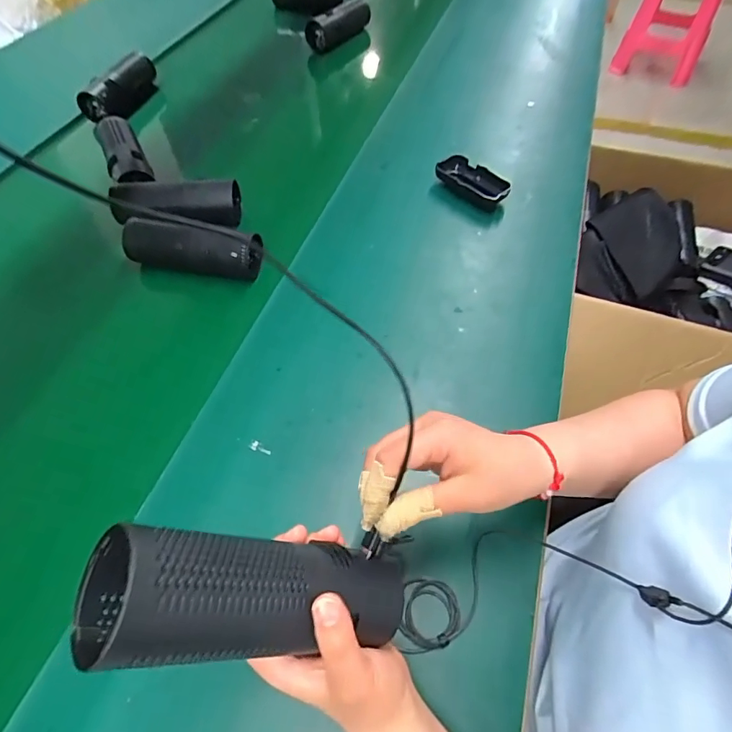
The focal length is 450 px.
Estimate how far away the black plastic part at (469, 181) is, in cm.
66.0
